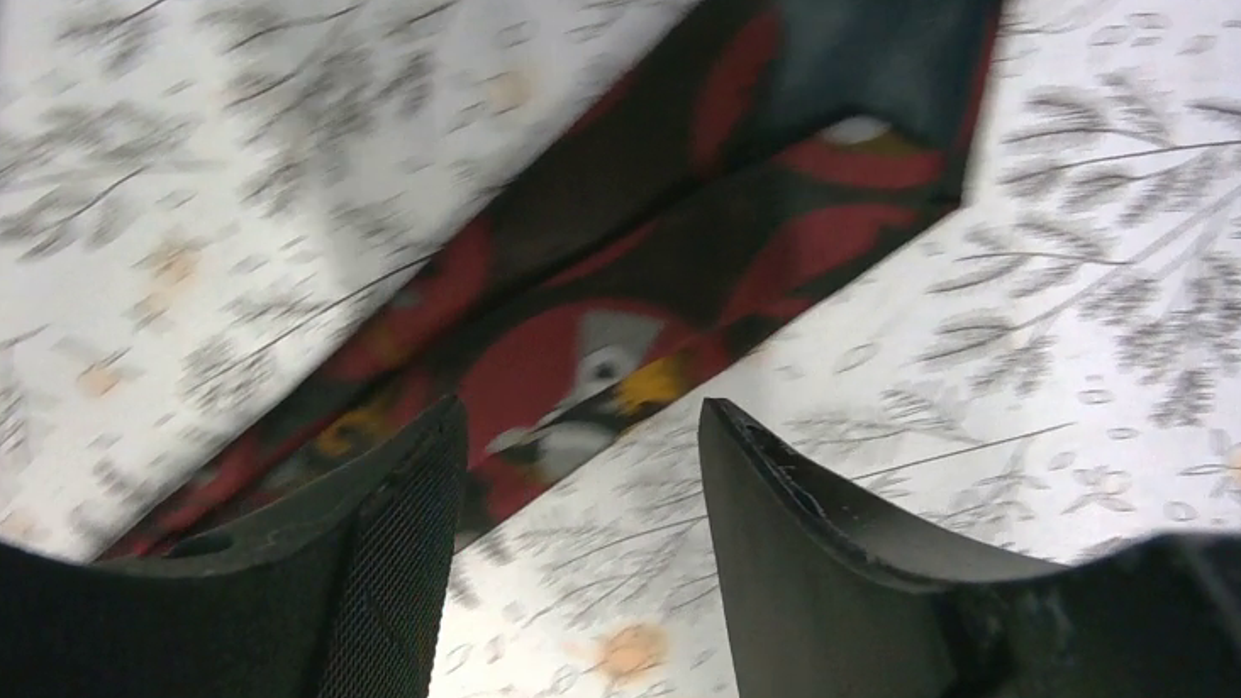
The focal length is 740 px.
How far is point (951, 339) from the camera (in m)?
0.195
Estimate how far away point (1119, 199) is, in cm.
18.4
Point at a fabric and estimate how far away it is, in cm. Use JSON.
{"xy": [758, 163], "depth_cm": 17.5}
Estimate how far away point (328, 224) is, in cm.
18.5
